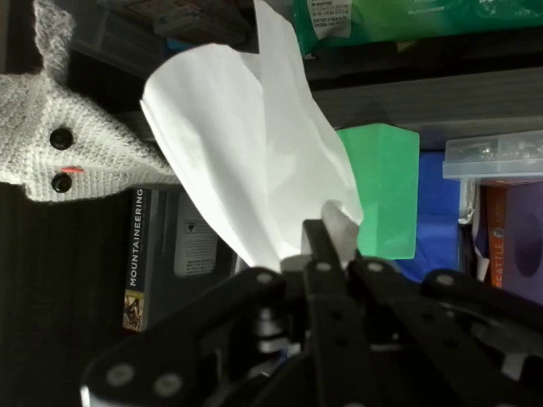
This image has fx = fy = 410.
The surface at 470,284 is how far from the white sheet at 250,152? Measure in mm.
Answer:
A straight line from the white sheet at 250,152 to the surface at 470,284 would be 106 mm long.
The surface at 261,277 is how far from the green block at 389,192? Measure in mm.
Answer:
A straight line from the green block at 389,192 to the surface at 261,277 would be 140 mm long.
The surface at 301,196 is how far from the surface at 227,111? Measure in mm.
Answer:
A straight line from the surface at 227,111 to the surface at 301,196 would be 51 mm long.
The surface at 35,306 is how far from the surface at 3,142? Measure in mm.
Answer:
A straight line from the surface at 3,142 to the surface at 35,306 would be 240 mm long.
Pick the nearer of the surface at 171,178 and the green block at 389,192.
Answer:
Out of the surface at 171,178 and the green block at 389,192, closest to the camera is the green block at 389,192.
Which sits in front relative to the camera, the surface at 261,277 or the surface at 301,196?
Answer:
Of the surface at 261,277 and the surface at 301,196, nearest the camera position is the surface at 261,277.
